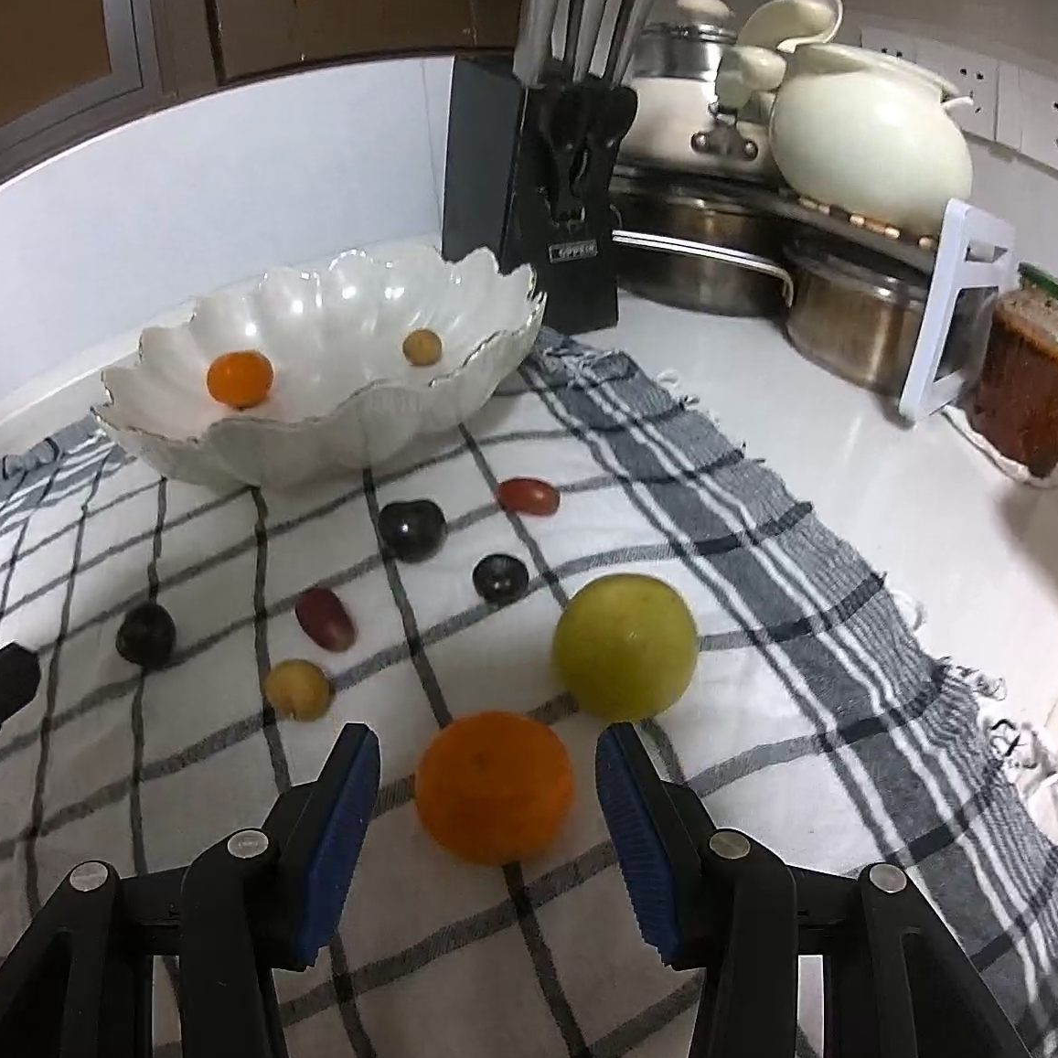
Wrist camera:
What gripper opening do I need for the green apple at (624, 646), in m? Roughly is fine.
0.05 m
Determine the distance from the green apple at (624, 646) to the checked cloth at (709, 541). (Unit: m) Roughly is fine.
0.10 m
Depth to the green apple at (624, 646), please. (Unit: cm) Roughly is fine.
16 cm
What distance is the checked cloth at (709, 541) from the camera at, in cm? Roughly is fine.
24 cm
